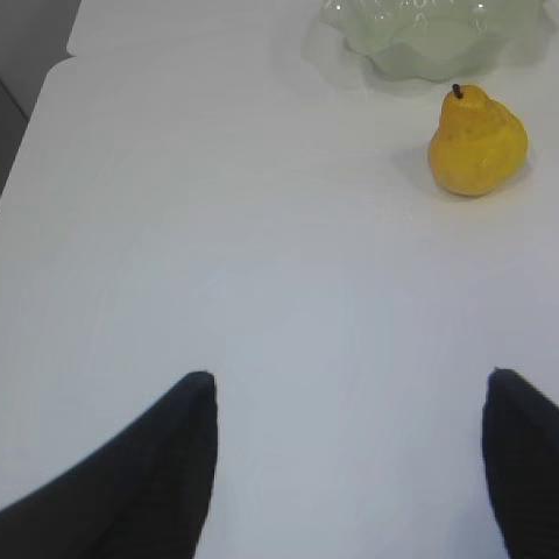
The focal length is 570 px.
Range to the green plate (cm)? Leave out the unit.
58.5
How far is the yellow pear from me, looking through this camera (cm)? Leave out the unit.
41.4
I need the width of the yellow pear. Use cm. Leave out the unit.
7.2
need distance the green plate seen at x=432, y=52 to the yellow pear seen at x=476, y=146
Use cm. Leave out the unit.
21.4
